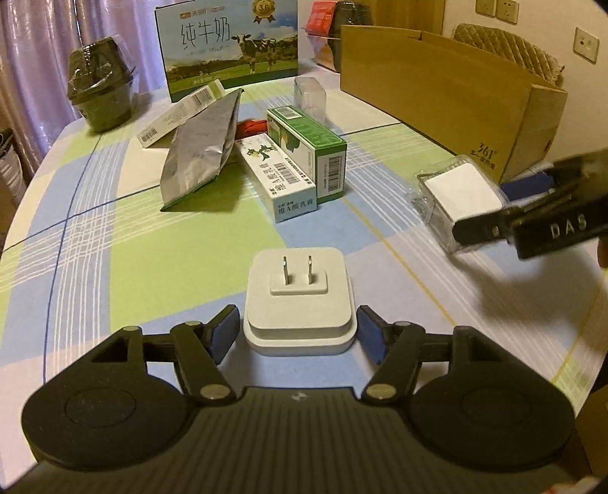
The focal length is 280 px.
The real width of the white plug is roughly 0.06 m.
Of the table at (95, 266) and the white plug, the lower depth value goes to the white plug.
